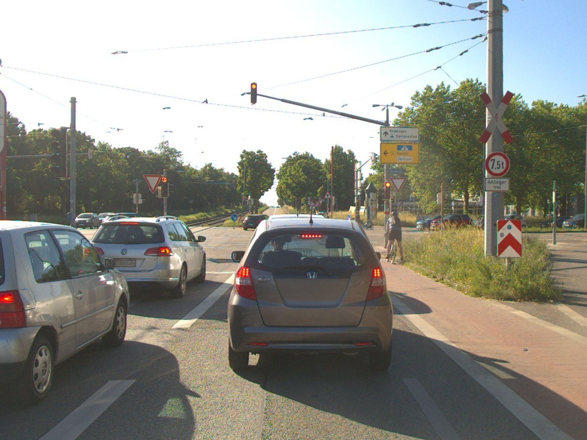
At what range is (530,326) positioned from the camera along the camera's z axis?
350 inches

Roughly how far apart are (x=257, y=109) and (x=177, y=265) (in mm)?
12717

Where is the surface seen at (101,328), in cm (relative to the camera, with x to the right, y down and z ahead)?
(-204, 110, 664)

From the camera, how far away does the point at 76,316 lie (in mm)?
5926

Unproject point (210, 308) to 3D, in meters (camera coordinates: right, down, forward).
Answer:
(-1.37, 1.40, 10.22)

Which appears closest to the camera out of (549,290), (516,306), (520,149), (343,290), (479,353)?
(343,290)

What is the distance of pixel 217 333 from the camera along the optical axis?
27.1ft

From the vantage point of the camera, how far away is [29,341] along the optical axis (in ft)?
16.0

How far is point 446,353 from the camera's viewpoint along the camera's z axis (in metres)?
7.13

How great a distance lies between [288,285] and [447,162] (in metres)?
71.7

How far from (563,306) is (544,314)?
4.09 feet

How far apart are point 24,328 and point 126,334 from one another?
2.86 m

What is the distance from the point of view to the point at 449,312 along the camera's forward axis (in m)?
10.3

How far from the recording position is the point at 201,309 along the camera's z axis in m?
10.2

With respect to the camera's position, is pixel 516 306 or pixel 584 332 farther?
pixel 516 306

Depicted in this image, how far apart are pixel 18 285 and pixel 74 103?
1038 centimetres

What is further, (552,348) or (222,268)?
(222,268)

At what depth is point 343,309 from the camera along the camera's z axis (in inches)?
228

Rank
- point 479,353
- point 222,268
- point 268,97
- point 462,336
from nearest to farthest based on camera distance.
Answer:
point 479,353 → point 462,336 → point 222,268 → point 268,97

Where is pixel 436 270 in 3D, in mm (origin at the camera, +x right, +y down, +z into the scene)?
(3899, 1304, 16628)

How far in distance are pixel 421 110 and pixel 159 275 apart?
68.4 metres

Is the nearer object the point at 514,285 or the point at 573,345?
the point at 573,345

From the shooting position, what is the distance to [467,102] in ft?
245
